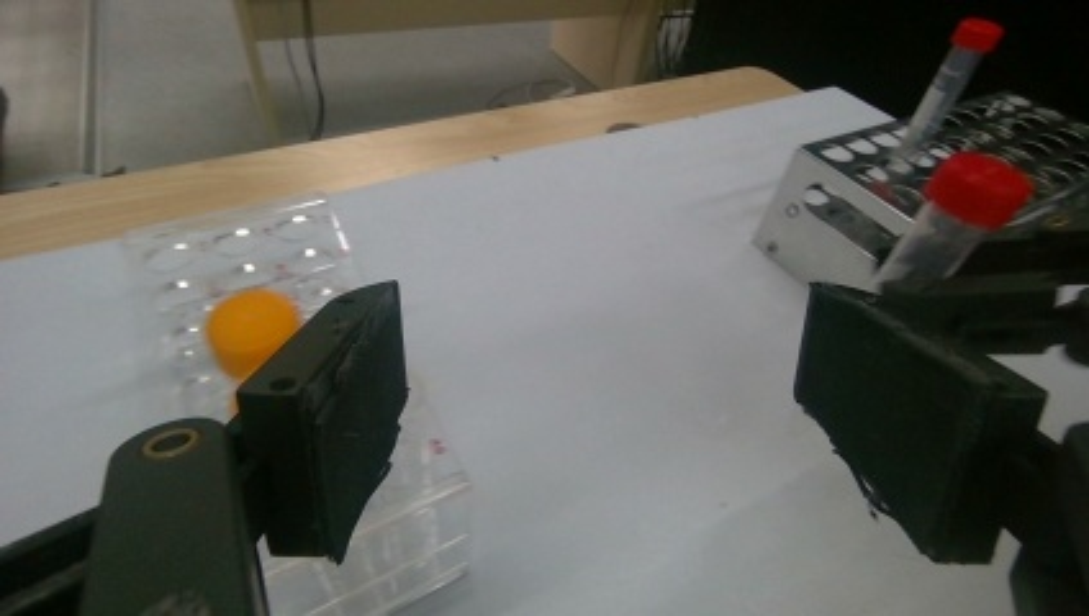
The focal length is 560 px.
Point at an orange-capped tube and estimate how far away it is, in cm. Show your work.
Position in the image: (255, 332)
Opposite edges: (216, 357), (279, 294)
Size in the image = sqrt((279 - 216)^2 + (357 - 294)^2) = 89 px
Real size ≈ 2.0 cm
Depth = focal length * real size / size in the image = 560 * 2.0 / 89 = 12.6 cm
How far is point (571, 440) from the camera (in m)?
0.26
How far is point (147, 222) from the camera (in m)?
0.35
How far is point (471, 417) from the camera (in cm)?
25.8
